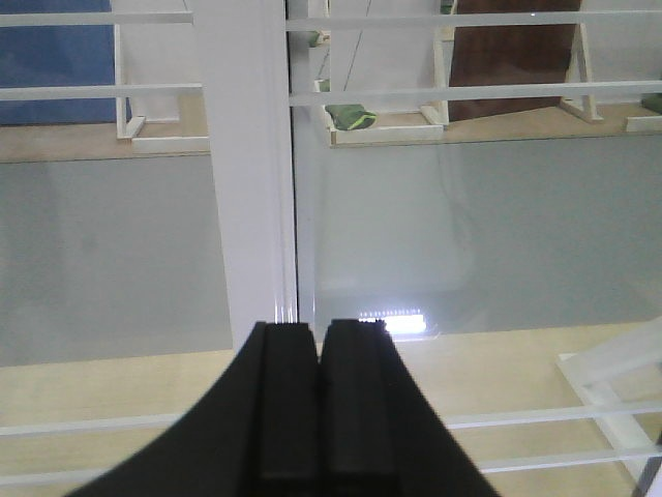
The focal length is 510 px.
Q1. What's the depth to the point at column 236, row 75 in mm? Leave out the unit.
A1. 447

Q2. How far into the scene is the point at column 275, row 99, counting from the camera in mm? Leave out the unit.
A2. 460

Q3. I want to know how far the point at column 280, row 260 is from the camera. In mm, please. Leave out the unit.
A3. 546

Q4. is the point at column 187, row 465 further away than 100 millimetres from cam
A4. No

